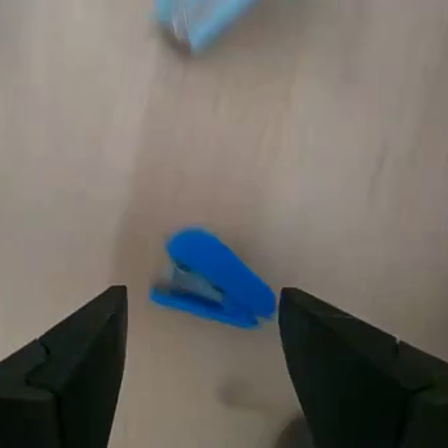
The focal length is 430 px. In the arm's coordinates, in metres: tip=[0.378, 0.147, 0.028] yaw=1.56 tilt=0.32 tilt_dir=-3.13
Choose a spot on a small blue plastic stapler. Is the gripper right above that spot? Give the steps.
Small blue plastic stapler: at (212, 280)
Spot straight below the gripper: (200, 285)
Error right in the image ≈ 0.004 m
Error up in the image ≈ 0.003 m
Image right, in the arm's axes = (cos(yaw), sin(yaw)) = (cos(1.56), sin(1.56)) = (0.011, 1.000)
Image up, in the arm's axes = (-sin(yaw), cos(yaw)) = (-1.000, 0.011)
Move = error right * image right + error up * image up = 0.004 * (0.011, 1.000) + 0.003 * (-1.000, 0.011) = (-0.003, 0.004) m
Goal = tip + move = (0.378, 0.147) + (-0.003, 0.004) = (0.375, 0.151) m
Distance to move = sqrt((-0.003)^2 + 0.004^2) = 0.005 m
Lined up (within 0.02 m)? 0.005 < 0.02, so yes
